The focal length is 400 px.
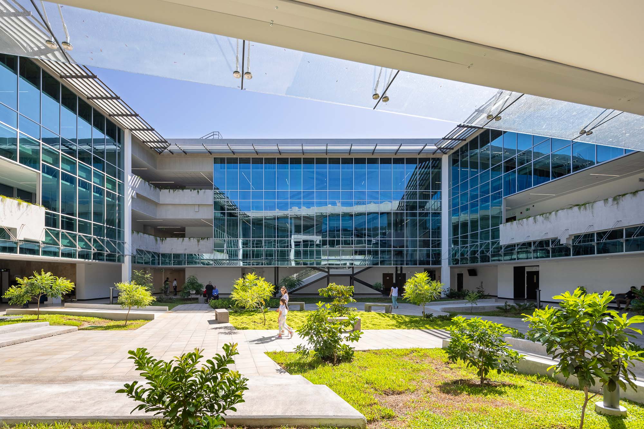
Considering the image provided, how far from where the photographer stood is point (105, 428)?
16.5ft

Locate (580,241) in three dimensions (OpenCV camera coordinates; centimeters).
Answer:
(1420, 151, 2192)

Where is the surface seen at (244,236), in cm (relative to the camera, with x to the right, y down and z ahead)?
(-748, 217, 3869)

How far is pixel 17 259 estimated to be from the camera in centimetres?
2105

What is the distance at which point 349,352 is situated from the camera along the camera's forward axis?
389 inches

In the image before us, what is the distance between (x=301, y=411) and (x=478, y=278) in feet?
122

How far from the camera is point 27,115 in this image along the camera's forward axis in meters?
21.4

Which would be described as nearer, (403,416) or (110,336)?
(403,416)

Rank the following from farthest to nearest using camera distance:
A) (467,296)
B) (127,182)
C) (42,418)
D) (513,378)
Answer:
(127,182)
(467,296)
(513,378)
(42,418)

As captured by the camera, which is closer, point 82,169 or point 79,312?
point 79,312

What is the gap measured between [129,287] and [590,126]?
59.3ft

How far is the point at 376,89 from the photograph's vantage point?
4277 millimetres

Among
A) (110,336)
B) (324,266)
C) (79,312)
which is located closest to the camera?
(110,336)

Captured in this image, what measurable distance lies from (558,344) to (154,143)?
36.0 metres

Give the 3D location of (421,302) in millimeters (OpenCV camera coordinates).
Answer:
(5279, 4633, 21062)

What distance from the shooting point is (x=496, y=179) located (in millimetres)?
30328

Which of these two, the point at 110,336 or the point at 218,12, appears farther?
the point at 110,336

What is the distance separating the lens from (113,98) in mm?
26250

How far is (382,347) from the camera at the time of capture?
1247cm

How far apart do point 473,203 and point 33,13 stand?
34.6 meters

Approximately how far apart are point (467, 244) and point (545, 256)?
1070 cm

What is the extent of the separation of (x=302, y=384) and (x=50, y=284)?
16.9 metres

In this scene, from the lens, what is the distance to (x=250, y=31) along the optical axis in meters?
2.82
